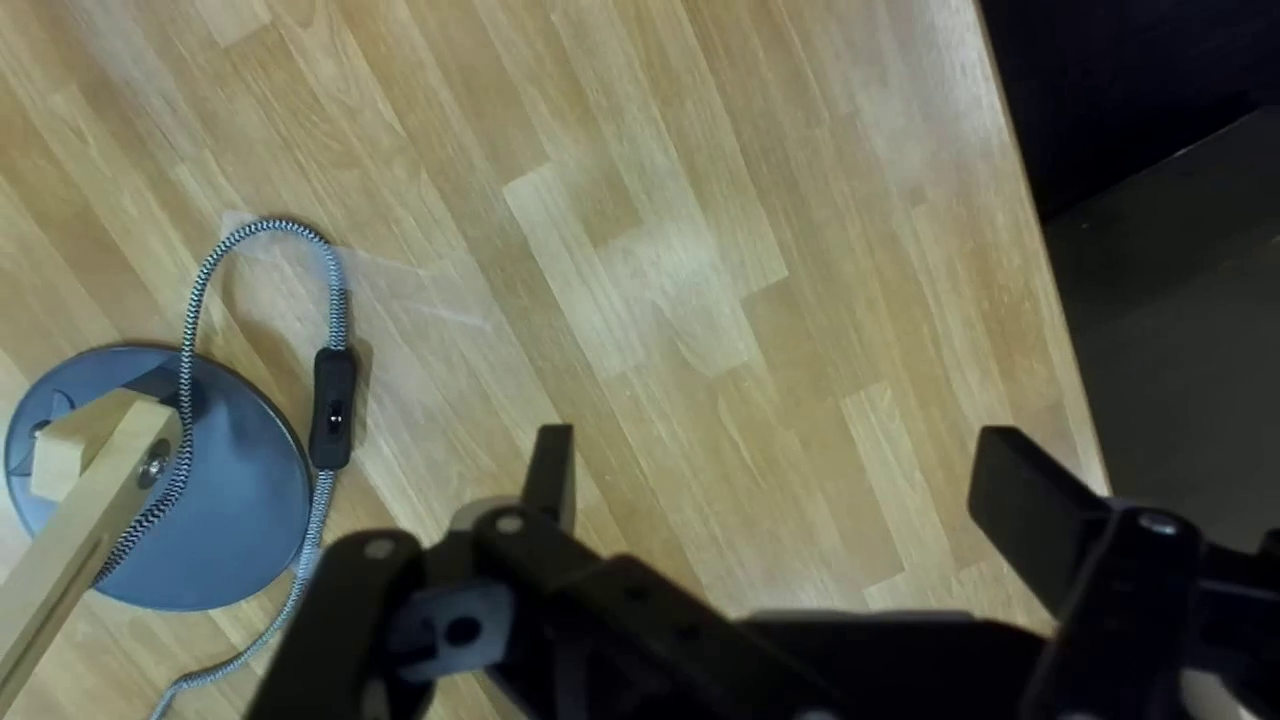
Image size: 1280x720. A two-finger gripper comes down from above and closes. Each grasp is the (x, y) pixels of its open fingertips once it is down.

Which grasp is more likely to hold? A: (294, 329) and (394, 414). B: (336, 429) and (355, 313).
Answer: A

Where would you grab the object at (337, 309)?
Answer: [[297, 372], [383, 374]]

